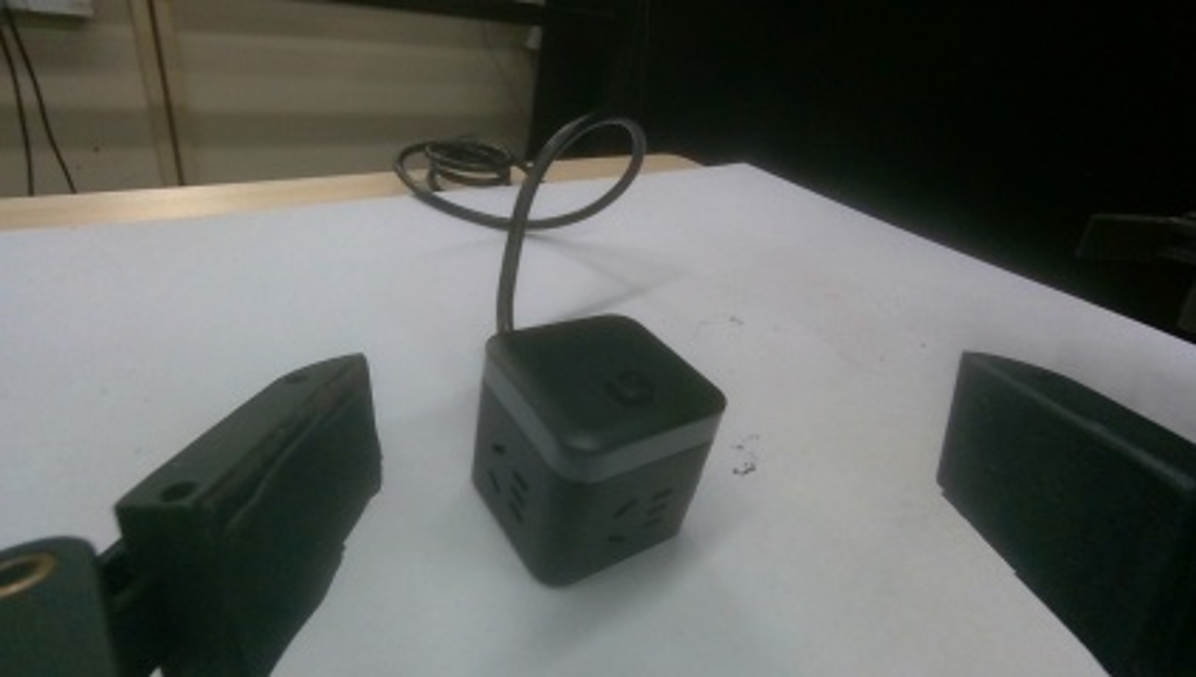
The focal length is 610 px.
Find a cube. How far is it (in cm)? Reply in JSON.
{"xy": [599, 438], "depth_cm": 16.0}
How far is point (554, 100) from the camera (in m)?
1.649
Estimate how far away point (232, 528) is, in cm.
5.4
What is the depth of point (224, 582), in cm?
5.3
